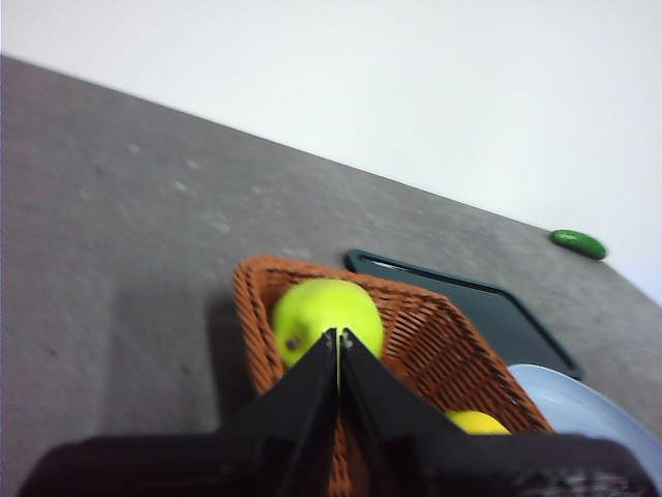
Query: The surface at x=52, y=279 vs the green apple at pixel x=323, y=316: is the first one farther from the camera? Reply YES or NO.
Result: YES
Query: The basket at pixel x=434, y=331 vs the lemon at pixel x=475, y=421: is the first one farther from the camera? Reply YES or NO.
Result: YES
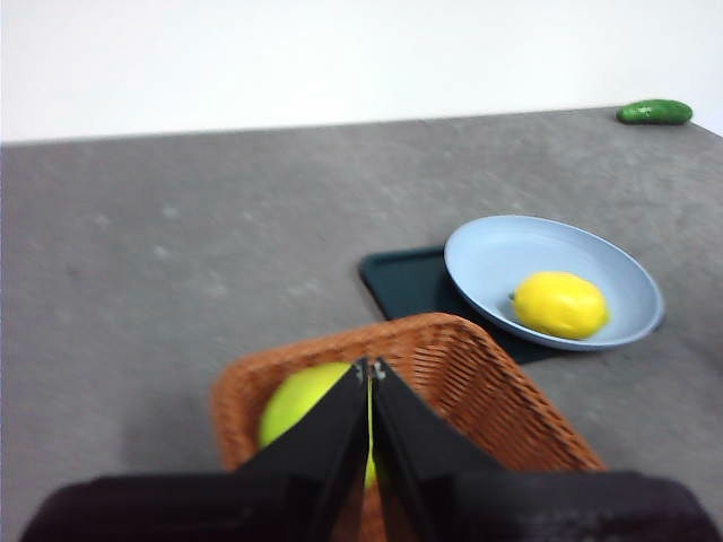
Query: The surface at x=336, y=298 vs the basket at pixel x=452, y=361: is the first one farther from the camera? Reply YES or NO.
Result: YES
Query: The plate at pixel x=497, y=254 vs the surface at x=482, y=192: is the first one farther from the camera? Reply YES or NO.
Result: NO
